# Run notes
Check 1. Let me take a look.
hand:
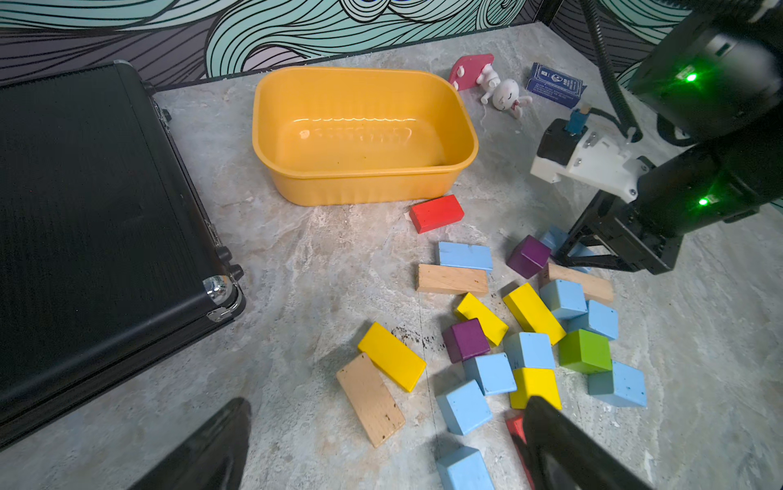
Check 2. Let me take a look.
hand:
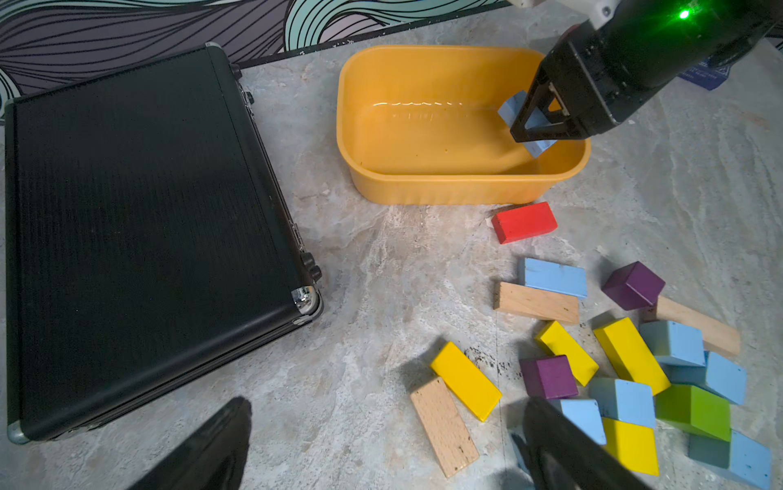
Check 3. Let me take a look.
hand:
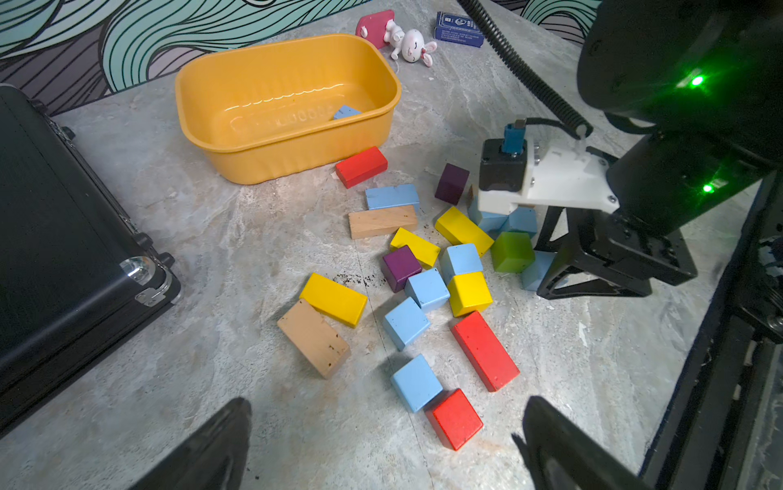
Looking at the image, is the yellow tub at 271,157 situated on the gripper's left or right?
Left
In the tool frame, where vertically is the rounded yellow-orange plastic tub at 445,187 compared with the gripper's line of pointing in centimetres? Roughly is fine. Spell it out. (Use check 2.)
Two centimetres up
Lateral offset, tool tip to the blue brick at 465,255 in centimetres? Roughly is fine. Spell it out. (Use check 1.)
Nine centimetres to the right
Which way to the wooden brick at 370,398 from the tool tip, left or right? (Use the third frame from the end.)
Left
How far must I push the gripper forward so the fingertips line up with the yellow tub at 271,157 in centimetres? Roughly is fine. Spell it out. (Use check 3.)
Twenty-five centimetres
